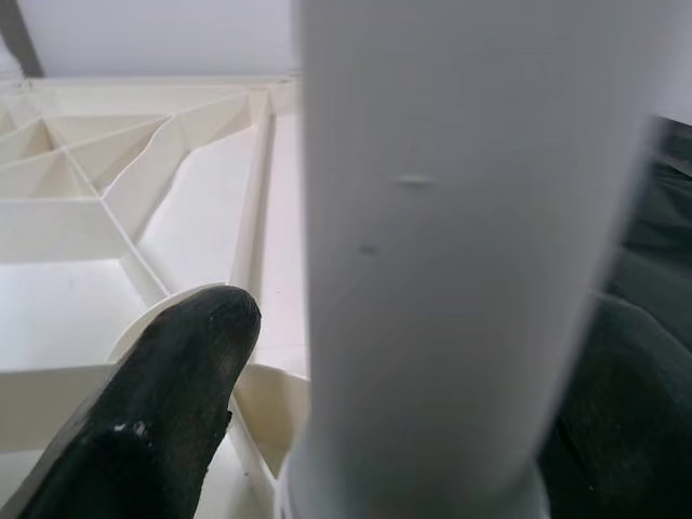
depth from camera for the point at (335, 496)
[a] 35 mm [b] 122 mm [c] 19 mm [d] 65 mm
d
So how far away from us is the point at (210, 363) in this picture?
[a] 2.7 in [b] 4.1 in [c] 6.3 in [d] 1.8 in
a
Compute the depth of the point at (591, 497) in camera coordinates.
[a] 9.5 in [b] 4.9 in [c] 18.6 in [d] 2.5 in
d
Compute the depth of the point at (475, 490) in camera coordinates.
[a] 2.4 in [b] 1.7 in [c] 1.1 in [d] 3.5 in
a
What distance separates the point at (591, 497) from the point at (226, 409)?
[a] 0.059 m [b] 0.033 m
a
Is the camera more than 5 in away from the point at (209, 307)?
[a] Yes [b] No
b
